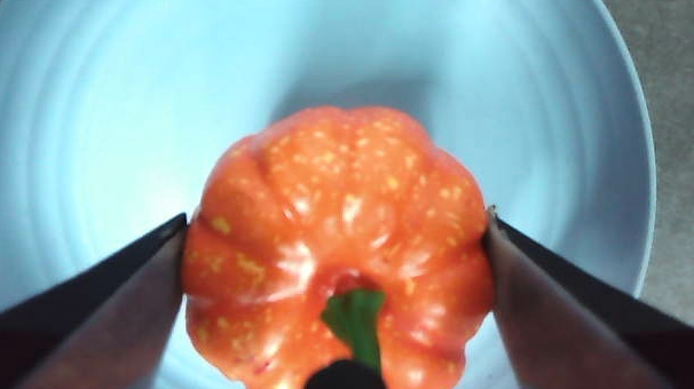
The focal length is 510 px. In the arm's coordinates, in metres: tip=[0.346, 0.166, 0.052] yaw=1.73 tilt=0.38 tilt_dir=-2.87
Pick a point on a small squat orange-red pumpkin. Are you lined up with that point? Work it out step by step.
Small squat orange-red pumpkin: pixel (336, 200)
Going straight down, the gripper lands at: (336, 227)
Gap right in the picture ≈ 0.002 m
Gap up in the picture ≈ 0.011 m
Picture right, in the arm's axes = (cos(yaw), sin(yaw)) = (cos(1.73), sin(1.73)) = (-0.159, 0.987)
Picture up, in the arm's axes = (-sin(yaw), cos(yaw)) = (-0.987, -0.159)
Move = gap right · picture right + gap up · picture up = 0.002 · (-0.159, 0.987) + 0.011 · (-0.987, -0.159) = (-0.011, 0.000) m
Goal = tip + move = (0.346, 0.166) + (-0.011, 0.000) = (0.335, 0.166) m
Length of the move = √((-0.011)² + 0.000²) = 0.011 m
Lined up (within 0.02 m)? 0.011 < 0.02, so yes
